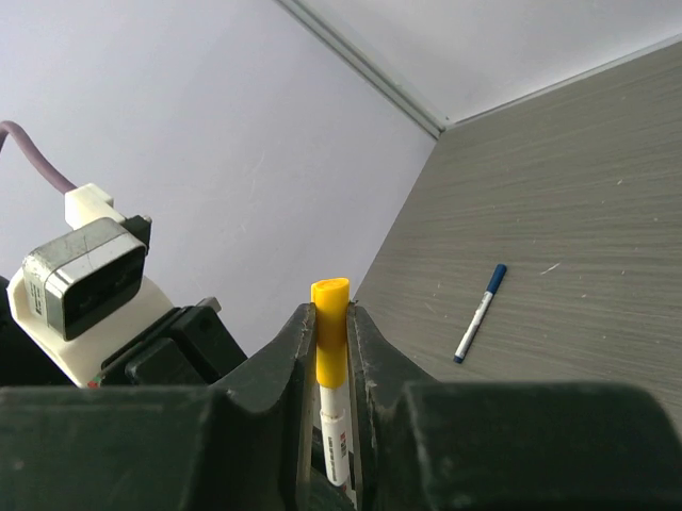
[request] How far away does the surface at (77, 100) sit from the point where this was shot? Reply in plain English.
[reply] Around 69.7 centimetres.
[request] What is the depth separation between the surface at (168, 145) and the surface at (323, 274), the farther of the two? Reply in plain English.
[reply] Just about 12.8 centimetres.
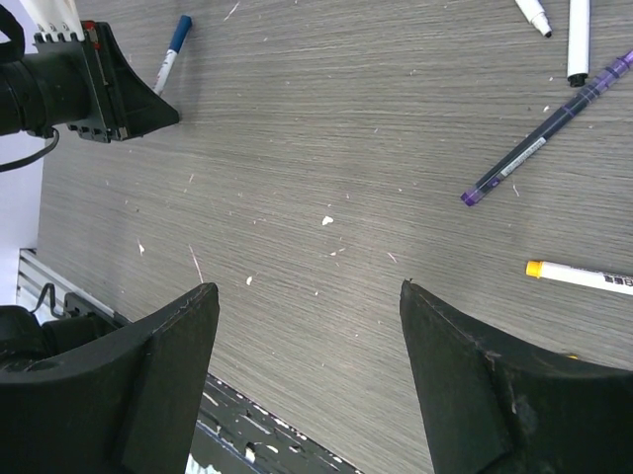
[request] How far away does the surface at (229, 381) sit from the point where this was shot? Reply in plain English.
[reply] Around 39.8 centimetres.
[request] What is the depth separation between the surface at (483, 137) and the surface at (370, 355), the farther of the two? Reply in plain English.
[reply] Just about 5.1 centimetres.
